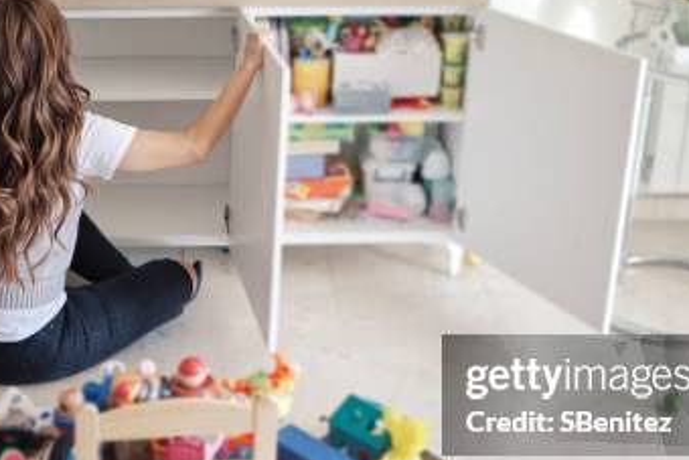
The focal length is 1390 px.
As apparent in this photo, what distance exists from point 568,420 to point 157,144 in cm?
92

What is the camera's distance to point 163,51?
3.26m

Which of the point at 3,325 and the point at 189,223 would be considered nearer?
the point at 3,325

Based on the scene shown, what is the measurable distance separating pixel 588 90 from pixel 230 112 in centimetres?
68

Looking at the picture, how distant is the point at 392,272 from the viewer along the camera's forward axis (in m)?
3.23

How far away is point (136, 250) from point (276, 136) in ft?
2.46

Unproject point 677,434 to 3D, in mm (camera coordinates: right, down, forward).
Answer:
(611, 375, 2552)

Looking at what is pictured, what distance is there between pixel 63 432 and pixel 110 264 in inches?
26.6

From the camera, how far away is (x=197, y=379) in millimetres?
2343

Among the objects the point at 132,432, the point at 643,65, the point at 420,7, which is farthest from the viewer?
the point at 420,7

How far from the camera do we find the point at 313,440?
2.29 meters

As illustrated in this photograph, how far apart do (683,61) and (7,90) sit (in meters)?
1.49

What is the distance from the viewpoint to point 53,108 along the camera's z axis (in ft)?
7.69

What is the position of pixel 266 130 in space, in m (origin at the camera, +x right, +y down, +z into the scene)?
(-0.14, -0.18, 2.58)

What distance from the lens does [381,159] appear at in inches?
126

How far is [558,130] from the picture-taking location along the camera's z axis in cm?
272

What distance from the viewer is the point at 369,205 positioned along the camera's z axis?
3.19m

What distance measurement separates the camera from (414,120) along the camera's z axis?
3091 mm

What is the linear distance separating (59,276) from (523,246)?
0.95m

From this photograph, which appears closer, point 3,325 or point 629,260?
point 3,325

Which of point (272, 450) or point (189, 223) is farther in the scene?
point (189, 223)

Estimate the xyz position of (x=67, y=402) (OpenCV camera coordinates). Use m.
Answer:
(-0.45, 0.28, 2.27)

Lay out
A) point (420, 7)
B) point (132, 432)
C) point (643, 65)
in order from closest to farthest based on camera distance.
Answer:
1. point (132, 432)
2. point (643, 65)
3. point (420, 7)
